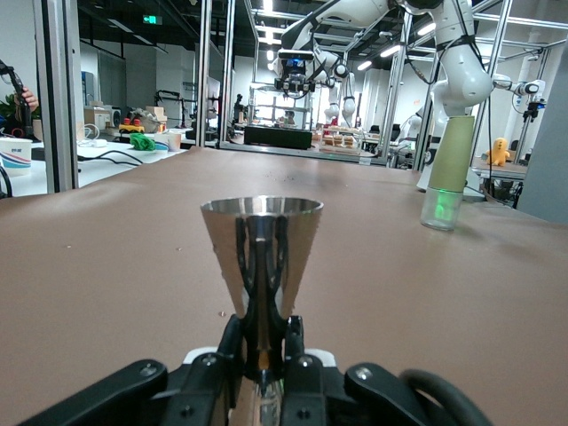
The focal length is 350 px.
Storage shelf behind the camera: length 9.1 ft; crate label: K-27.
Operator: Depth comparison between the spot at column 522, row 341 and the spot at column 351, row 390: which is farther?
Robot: The spot at column 522, row 341.
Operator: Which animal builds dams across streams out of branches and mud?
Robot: The beaver
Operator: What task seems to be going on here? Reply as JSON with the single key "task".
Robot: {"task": "holding or moving a shiny metal cup at a brown table"}
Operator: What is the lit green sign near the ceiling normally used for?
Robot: It shows people the way to an exit.
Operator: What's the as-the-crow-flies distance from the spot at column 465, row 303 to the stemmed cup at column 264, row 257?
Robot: 379 millimetres.
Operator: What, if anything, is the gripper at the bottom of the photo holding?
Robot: It is holding a shiny silver metal cup that narrows toward the middle.
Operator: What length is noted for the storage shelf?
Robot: 9.1 ft
